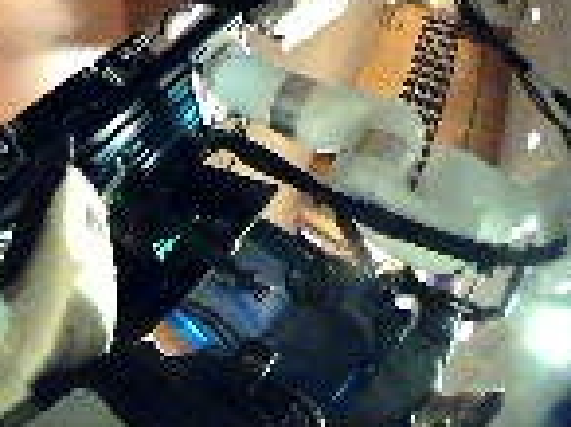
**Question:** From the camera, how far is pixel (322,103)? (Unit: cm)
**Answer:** ~38.6 centimeters

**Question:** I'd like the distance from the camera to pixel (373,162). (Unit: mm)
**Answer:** ~361 millimeters

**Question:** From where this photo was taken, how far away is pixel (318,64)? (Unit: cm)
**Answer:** ~309.9 centimeters

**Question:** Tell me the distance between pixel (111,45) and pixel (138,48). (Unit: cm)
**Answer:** ~15.3 centimeters

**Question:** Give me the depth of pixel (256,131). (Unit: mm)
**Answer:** ~2519 millimeters

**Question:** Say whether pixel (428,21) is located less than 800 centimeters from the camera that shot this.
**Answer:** yes

